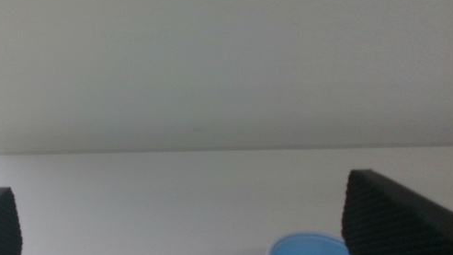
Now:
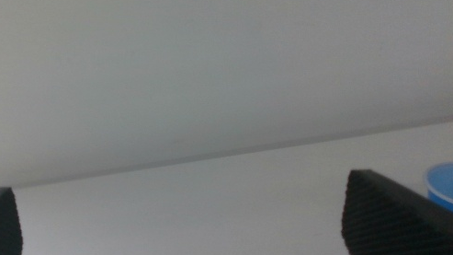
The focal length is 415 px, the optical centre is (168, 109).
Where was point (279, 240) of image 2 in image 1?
[294, 233]
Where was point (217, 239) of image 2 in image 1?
[230, 224]
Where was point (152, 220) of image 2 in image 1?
[165, 199]
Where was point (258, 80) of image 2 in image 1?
[288, 79]
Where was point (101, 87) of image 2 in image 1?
[130, 66]
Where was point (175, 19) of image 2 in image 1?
[213, 6]
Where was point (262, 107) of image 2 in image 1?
[288, 107]
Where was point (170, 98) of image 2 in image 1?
[197, 86]
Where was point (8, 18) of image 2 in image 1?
out of view
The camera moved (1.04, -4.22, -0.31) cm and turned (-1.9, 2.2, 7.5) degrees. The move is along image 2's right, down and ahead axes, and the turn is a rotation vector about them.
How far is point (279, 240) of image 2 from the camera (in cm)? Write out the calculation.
In image 1: (294, 233)
Lens distortion: small
Corrected for the turn = (294, 233) rotated by (1.9, -2.2, -7.5) degrees = (290, 201)
Shift in y = 201 - 240 = -39 px
Pixels from centre = 201 - 109 = 92 px
Depth = (focal length * move down - pixels from centre * move ahead) / shift = (415 * (-4.22) - 92 * (-0.31)) / (-39) = (-1751.3 - (-28.52)) / (-39) = -1722.78 / (-39) = 44.2 cm
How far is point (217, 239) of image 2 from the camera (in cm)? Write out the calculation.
In image 1: (230, 224)
Lens distortion: small
Corrected for the turn = (230, 224) rotated by (1.9, -2.2, -7.5) degrees = (227, 201)
Shift in y = 201 - 239 = -38 px
Pixels from centre = 201 - 109 = 92 px
Depth = (focal length * move down - pixels from centre * move ahead) / shift = (415 * (-4.22) - 92 * (-0.31)) / (-38) = (-1751.3 - (-28.52)) / (-38) = -1722.78 / (-38) = 45.3 cm
